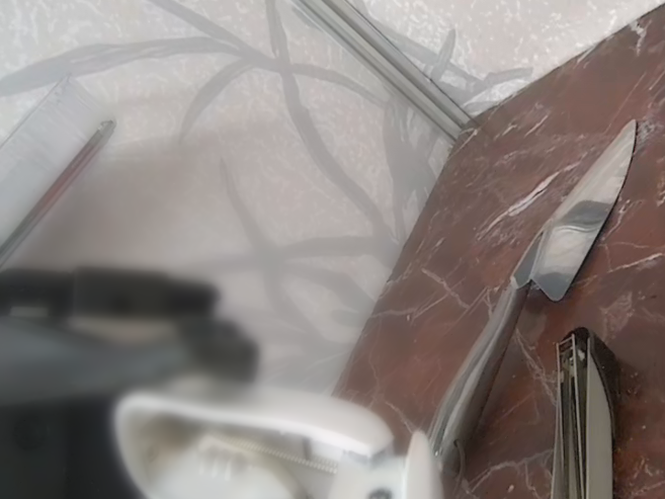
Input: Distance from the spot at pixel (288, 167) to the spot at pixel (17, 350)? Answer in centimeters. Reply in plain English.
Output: The Euclidean distance from the spot at pixel (17, 350) to the spot at pixel (288, 167) measures 67.6 cm.
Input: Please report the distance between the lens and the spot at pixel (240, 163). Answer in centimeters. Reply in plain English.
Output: The spot at pixel (240, 163) sits 81.3 cm from the camera.
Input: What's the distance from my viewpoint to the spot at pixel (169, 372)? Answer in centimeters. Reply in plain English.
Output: The camera is separated from the spot at pixel (169, 372) by 14.1 cm.
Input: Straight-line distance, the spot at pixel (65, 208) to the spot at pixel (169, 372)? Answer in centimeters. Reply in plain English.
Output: The estimated distance from the spot at pixel (169, 372) to the spot at pixel (65, 208) is 63.8 cm.
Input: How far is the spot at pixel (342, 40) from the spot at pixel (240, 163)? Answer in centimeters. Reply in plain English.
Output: A straight line from the spot at pixel (342, 40) to the spot at pixel (240, 163) would be 21.2 cm long.
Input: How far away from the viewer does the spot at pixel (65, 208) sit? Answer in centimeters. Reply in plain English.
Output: The distance between the lens and the spot at pixel (65, 208) is 73.2 cm.
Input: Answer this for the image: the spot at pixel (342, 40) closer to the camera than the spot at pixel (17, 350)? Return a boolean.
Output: false
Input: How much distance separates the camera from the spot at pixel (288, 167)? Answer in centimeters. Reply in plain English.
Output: Seen from the camera, the spot at pixel (288, 167) lies at a depth of 83.5 cm.
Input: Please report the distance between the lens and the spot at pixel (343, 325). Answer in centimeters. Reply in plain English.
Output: The depth of the spot at pixel (343, 325) is 82.9 cm.
